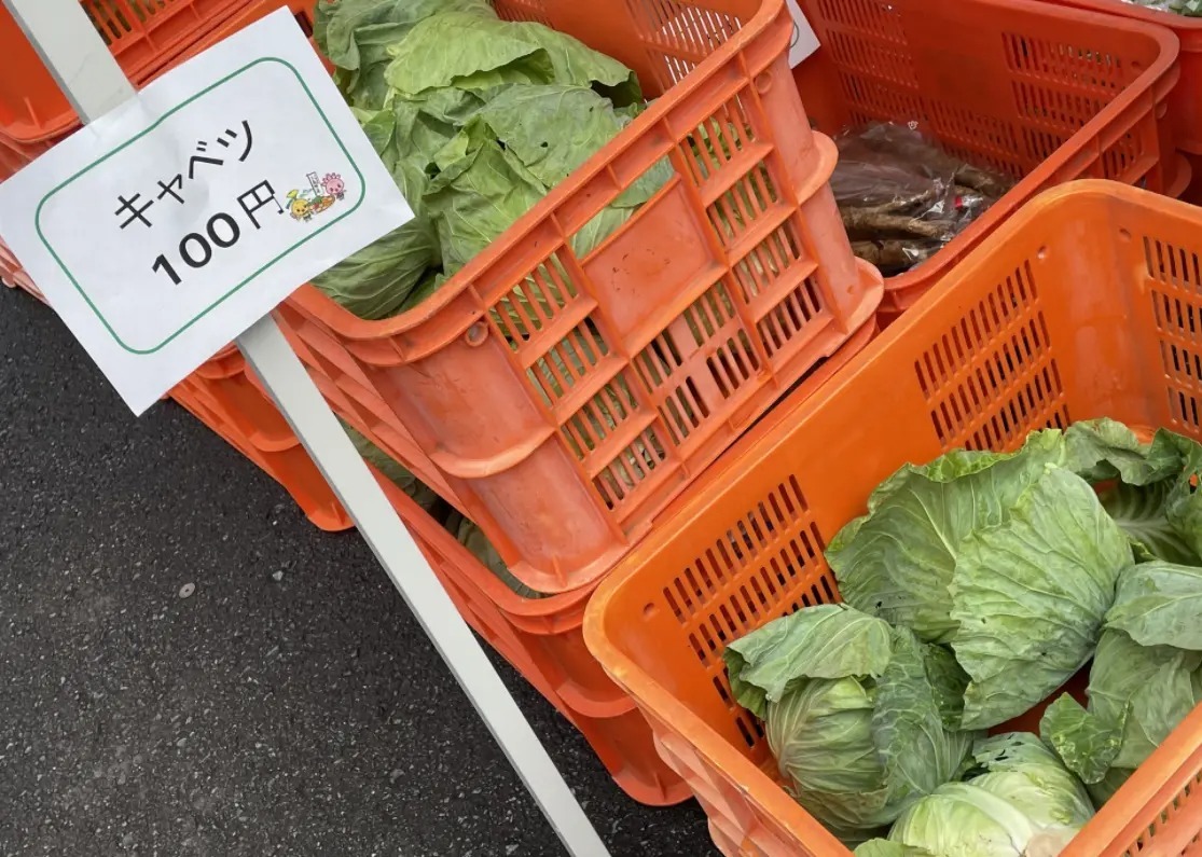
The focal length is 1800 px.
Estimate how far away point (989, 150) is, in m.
2.084
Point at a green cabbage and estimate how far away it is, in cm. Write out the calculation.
Position in the image: (991, 567)
Edge pixels: (868, 508), (1101, 623)
Apparent size = sqrt((1101 - 868)^2 + (623 - 508)^2) = 260 px
True size: about 22.5 cm
Depth = focal length * true size / apparent size = 1800 * 22.5 / 260 = 155.8 cm
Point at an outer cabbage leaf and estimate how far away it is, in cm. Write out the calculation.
Position in the image: (1033, 596)
Edge pixels: (980, 727), (1080, 479)
Apparent size = sqrt((1080 - 980)^2 + (727 - 479)^2) = 267 px
True size: about 22.9 cm
Depth = focal length * true size / apparent size = 1800 * 22.9 / 267 = 154.4 cm
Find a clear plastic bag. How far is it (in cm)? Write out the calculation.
Position in the image: (906, 195)
Edge pixels: (831, 180), (986, 207)
Apparent size = sqrt((986 - 831)^2 + (207 - 180)^2) = 157 px
True size: about 18.1 cm
Depth = focal length * true size / apparent size = 1800 * 18.1 / 157 = 207.5 cm
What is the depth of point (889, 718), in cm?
151.0
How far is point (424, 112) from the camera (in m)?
1.782
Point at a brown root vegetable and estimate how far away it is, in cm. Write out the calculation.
Position in the image: (895, 223)
Edge pixels: (843, 218), (954, 231)
Apparent size = sqrt((954 - 843)^2 + (231 - 218)^2) = 112 px
True size: about 12.5 cm
Depth = focal length * true size / apparent size = 1800 * 12.5 / 112 = 200.9 cm
